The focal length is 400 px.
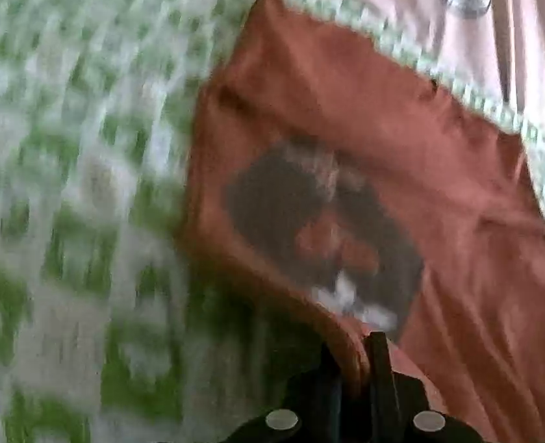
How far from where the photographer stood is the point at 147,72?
0.30m

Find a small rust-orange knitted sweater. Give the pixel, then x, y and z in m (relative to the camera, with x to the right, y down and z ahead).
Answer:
[460,206], at (0.204, -0.018, 0.402)

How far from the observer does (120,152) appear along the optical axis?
23.5 cm

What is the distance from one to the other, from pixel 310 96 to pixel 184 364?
274mm

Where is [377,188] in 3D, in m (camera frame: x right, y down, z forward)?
(0.090, -0.029, 0.337)

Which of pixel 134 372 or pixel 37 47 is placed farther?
pixel 37 47

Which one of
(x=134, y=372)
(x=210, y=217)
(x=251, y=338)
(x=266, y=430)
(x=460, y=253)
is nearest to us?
(x=266, y=430)

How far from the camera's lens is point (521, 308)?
32.4cm

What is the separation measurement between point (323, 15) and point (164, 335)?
1.636 feet

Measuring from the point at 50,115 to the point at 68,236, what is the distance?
0.09 m

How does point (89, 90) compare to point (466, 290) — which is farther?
point (466, 290)

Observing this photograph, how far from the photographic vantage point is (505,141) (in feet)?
1.82

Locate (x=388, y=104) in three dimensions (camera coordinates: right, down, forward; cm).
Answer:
(13.3, -13.9, 44.5)

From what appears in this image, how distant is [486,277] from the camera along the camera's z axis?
0.34 m

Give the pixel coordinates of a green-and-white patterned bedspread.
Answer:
(6, 206)

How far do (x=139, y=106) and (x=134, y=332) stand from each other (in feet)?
0.54

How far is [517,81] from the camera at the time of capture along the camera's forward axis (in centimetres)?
66.2

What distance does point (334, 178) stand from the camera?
0.31 m

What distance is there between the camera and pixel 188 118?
0.937 feet
